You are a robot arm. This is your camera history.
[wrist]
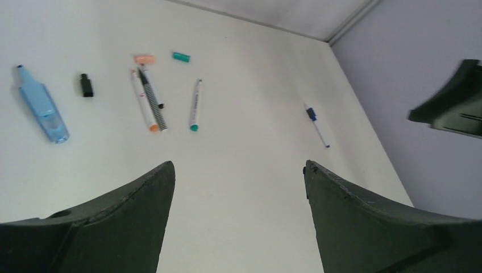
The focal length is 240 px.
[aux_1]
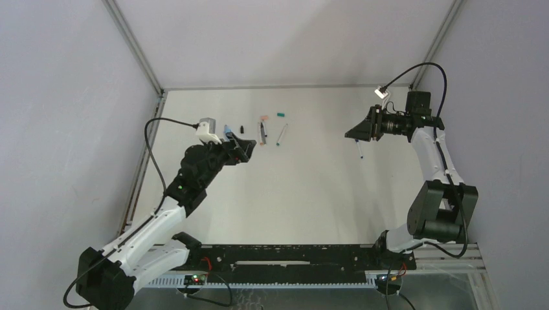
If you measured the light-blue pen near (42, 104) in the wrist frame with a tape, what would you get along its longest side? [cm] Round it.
roughly 11 centimeters
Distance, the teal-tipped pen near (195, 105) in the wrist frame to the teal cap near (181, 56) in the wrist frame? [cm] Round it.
roughly 11 centimeters
